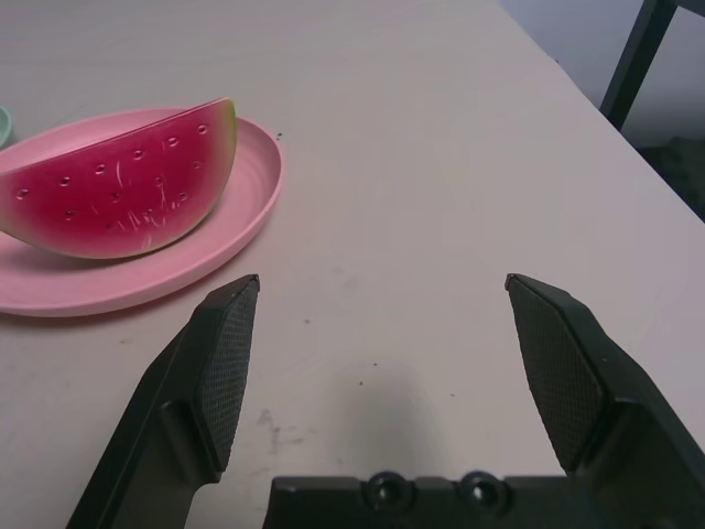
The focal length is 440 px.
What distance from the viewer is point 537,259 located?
25.0cm

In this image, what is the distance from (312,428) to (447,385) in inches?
2.47

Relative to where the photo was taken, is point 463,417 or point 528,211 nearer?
point 463,417

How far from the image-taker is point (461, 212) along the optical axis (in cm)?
27.9

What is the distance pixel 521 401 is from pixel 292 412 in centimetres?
10.0

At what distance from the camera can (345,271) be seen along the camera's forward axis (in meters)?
0.244

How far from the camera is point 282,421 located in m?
0.183

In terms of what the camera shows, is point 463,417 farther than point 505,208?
No

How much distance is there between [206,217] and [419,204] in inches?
5.34

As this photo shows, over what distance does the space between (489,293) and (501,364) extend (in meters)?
0.043

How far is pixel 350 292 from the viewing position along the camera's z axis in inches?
9.19

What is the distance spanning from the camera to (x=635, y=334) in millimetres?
210

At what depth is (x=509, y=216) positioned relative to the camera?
0.276 m

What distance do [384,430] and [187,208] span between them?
0.159 m

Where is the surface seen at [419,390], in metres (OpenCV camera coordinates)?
(0.032, 0.056, 0.191)

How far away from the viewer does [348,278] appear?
24.0cm

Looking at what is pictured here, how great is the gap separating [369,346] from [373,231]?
0.268 ft

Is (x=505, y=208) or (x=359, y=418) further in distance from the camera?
(x=505, y=208)

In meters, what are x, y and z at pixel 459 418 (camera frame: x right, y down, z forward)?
(0.048, 0.066, 0.184)

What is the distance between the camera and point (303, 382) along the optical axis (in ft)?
0.644

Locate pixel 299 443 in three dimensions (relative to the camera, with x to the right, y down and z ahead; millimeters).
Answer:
(-19, 73, 177)
